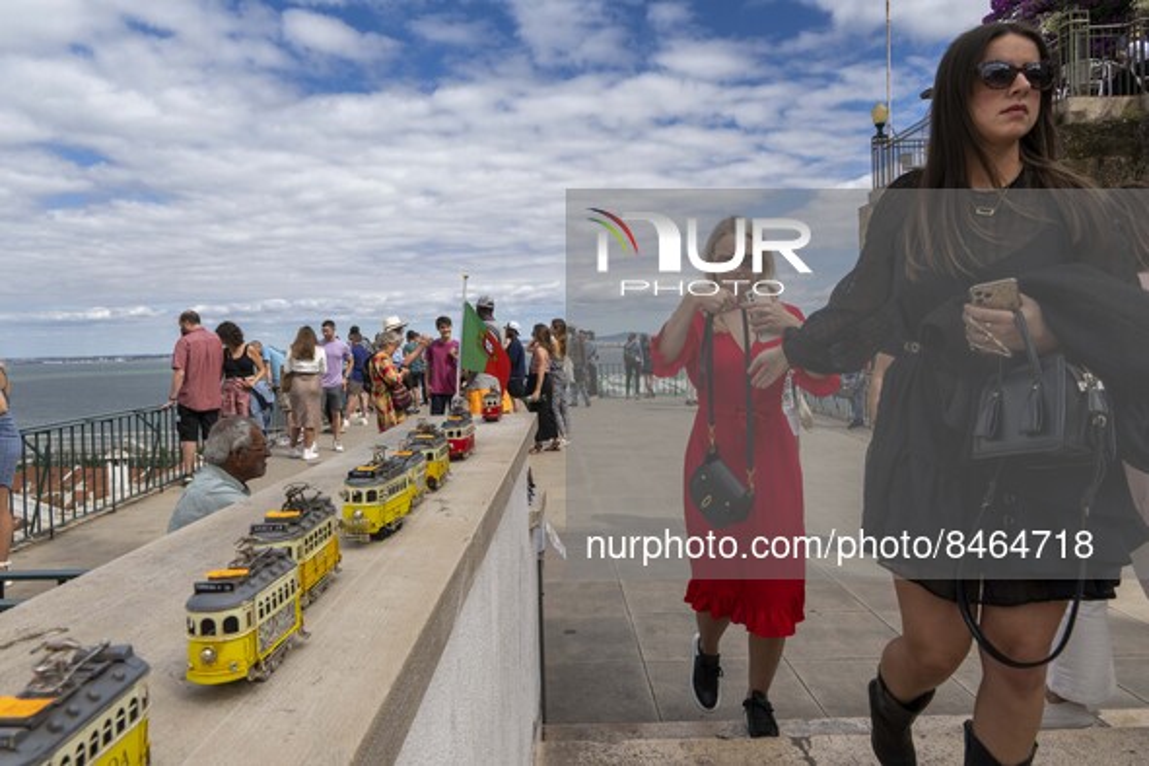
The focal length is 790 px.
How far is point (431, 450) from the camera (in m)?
2.74
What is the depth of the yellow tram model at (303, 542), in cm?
155.3
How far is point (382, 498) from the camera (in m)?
1.97
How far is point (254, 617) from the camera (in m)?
1.16
